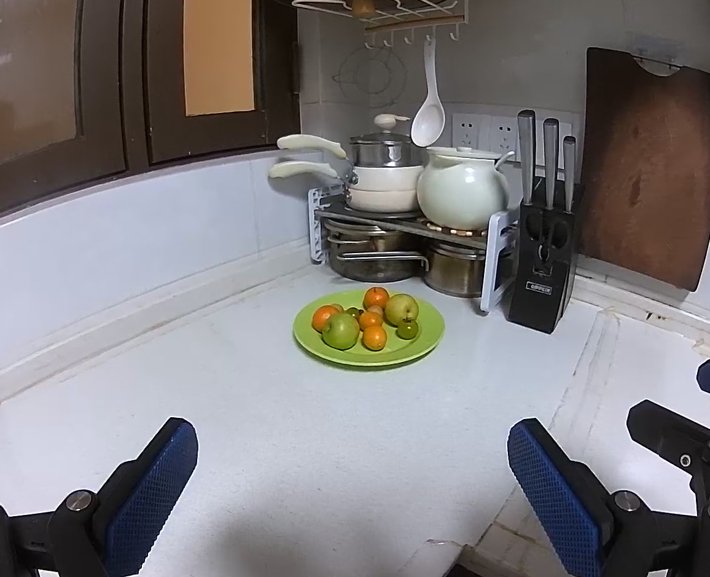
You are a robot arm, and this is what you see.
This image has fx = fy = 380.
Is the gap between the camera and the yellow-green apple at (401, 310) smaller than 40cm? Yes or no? No
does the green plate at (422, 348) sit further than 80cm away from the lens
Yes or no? No
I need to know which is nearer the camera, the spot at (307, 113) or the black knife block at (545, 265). black knife block at (545, 265)
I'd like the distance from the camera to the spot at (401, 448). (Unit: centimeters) 35.1
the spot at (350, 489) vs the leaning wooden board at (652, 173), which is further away leaning wooden board at (652, 173)
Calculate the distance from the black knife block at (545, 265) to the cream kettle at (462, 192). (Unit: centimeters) 16.9
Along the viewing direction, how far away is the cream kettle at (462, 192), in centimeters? 55.3
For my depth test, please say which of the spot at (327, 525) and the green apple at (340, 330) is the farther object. green apple at (340, 330)
